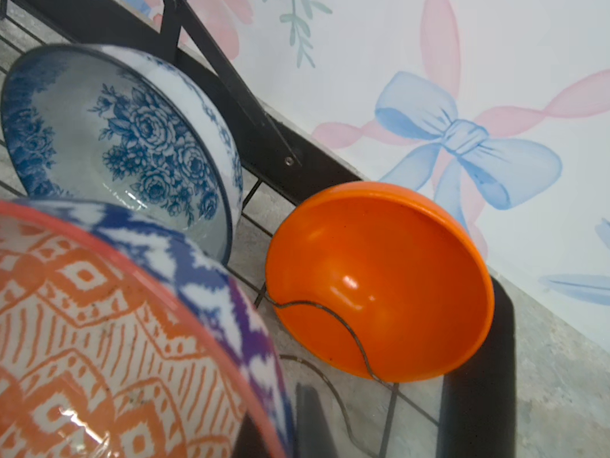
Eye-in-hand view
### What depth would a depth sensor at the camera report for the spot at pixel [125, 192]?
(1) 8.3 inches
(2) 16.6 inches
1

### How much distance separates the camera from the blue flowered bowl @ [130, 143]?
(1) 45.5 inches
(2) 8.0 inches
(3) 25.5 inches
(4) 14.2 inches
2

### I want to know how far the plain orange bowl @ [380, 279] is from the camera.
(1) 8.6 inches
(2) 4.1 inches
1

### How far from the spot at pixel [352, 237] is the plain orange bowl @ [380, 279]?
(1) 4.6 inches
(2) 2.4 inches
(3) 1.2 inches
3

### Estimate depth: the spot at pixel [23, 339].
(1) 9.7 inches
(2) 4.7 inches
2

